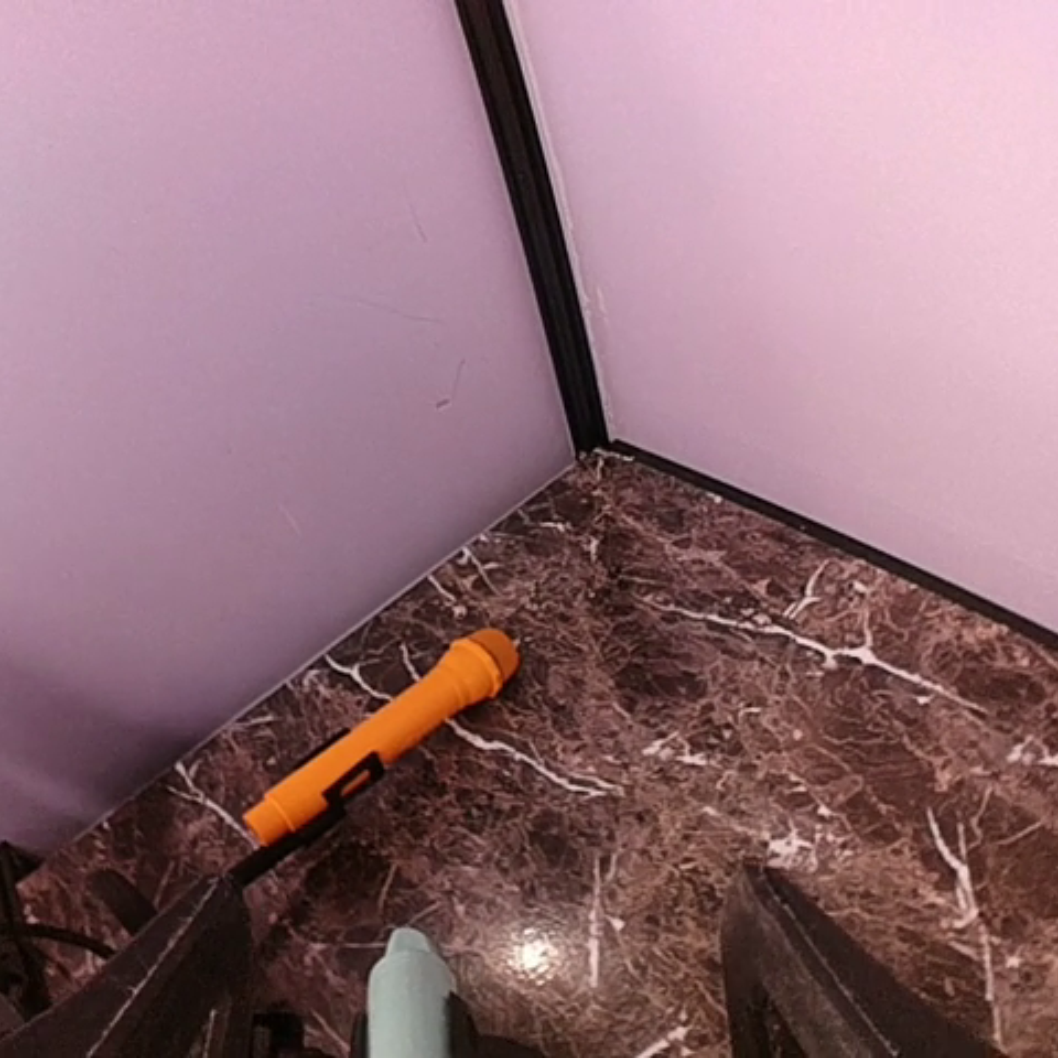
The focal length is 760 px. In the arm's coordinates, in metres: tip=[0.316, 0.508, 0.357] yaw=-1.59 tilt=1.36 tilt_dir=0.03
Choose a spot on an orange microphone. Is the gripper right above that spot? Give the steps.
Orange microphone: pixel (479, 662)
Spot straight below the gripper: below the picture
Offset right in the picture ≈ -0.079 m
Offset up in the picture ≈ 0.321 m
Picture right, in the arm's axes = (cos(yaw), sin(yaw)) = (cos(-1.59), sin(-1.59)) = (-0.019, -1.000)
Picture up, in the arm's axes = (-sin(yaw), cos(yaw)) = (1.000, -0.019)
Move = offset right * picture right + offset up * picture up = -0.079 * (-0.019, -1.000) + 0.321 * (1.000, -0.019) = (0.323, 0.073) m
Target = tip + move = (0.316, 0.508) + (0.323, 0.073) = (0.639, 0.581) m
Distance to move = sqrt(0.323^2 + 0.073^2) = 0.331 m
Lined up (within 0.02 m)? 0.331 >= 0.02, so no
